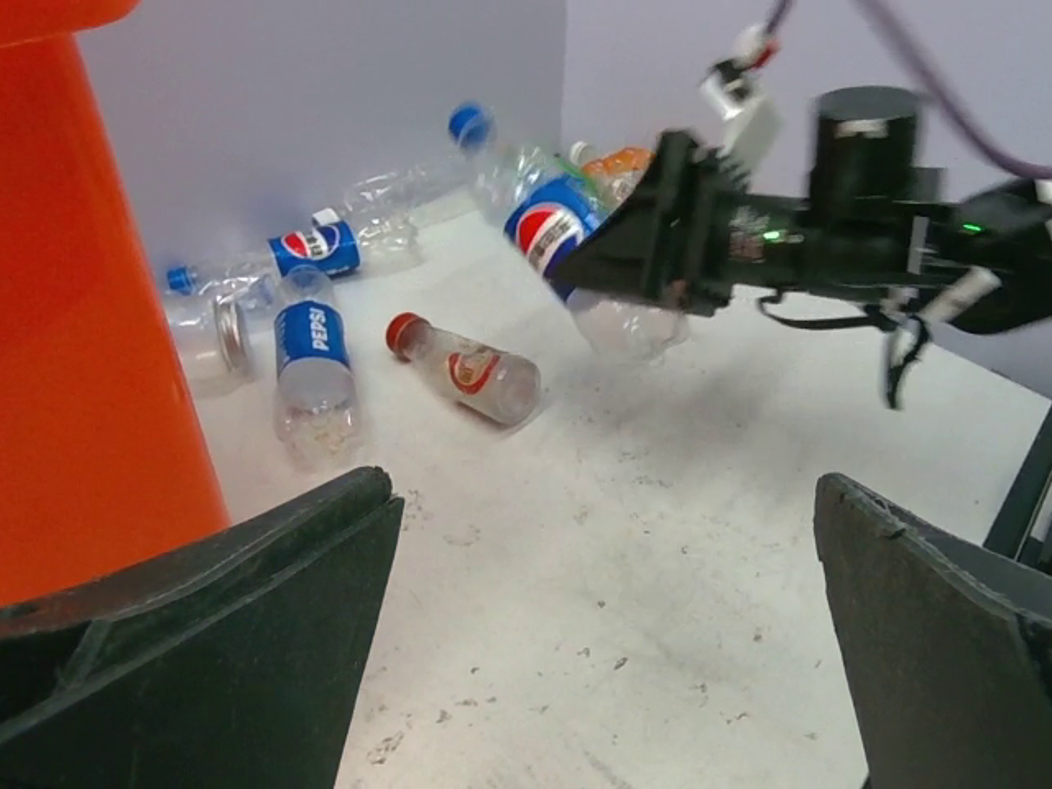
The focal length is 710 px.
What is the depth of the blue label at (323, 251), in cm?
64.2
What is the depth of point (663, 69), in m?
0.868
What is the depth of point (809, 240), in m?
0.403
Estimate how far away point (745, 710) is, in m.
0.443
